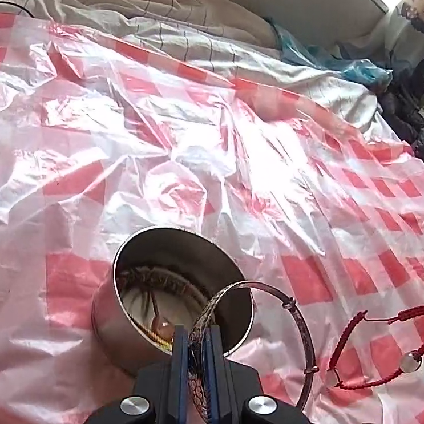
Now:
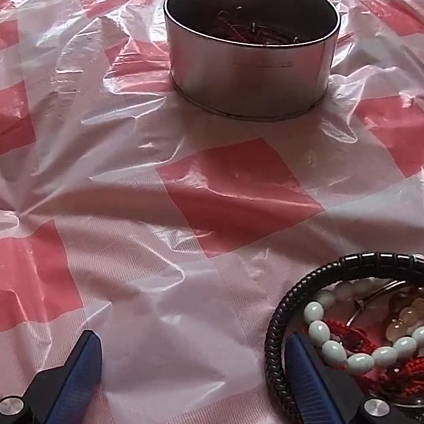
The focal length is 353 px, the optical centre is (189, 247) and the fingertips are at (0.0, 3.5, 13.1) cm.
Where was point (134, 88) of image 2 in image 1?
[60, 316]
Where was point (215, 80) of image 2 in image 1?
[126, 345]
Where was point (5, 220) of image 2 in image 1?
out of view
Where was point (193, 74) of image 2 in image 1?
[110, 326]
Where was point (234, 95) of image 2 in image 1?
[136, 363]
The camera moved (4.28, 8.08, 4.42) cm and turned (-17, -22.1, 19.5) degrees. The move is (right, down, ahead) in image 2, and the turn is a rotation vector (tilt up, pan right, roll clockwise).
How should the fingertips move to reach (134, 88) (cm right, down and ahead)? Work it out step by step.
Same point in image 1: (60, 316)
Lens distortion: too large to triangulate
Depth ≈ 18.5 cm
Right of the camera ≈ -3.1 cm
Down from the camera ≈ -9.1 cm
From the fingertips = (right, down, depth) − fingertips = (-3.1, -9.1, 18.5) − (0.0, 3.5, 13.1) = (-3.1, -12.6, 5.4) cm
Would the fingertips close on that exact spot? no
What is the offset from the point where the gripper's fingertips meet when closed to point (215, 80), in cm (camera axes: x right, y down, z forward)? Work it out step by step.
Same point in image 1: (126, 345)
Lens distortion: too large to triangulate
Depth ≈ 16.1 cm
Right of the camera ≈ 1.3 cm
Down from the camera ≈ -8.3 cm
From the fingertips = (right, down, depth) − fingertips = (1.3, -8.3, 16.1) − (0.0, 3.5, 13.1) = (1.3, -11.8, 3.0) cm
Would the fingertips close on that exact spot? no
